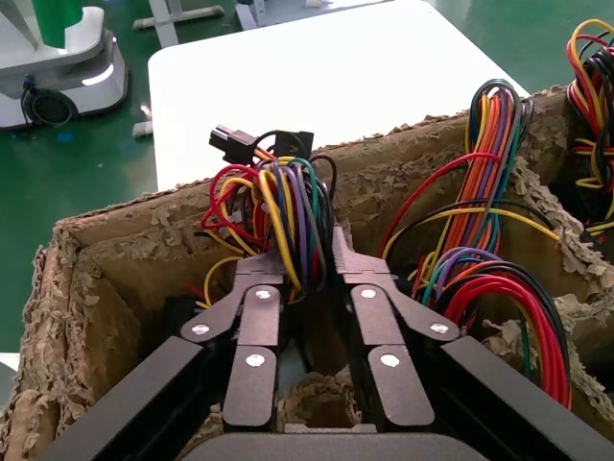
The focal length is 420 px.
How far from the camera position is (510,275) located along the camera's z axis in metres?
0.150

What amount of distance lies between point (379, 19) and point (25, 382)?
0.901 m

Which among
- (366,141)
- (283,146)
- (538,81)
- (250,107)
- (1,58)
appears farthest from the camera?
(538,81)

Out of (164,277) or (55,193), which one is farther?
(55,193)

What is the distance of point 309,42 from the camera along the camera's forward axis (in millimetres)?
832

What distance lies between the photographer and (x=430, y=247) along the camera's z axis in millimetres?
215

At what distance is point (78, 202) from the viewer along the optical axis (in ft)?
5.044

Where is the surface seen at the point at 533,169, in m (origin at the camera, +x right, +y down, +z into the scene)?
(0.122, -0.033, 0.233)

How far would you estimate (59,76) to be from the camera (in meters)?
1.690

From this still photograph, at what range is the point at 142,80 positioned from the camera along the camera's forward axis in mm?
2027

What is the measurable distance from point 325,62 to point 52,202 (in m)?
1.294

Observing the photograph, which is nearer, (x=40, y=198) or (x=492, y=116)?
(x=492, y=116)

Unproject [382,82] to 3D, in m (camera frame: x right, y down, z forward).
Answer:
(0.127, -0.253, 0.724)

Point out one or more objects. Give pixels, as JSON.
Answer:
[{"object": "power supply", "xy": [277, 206]}]

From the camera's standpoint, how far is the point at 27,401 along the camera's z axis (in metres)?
0.131

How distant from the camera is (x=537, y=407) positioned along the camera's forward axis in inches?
3.05

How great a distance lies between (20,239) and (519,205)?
168.8cm

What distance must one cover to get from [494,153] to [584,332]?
0.080m
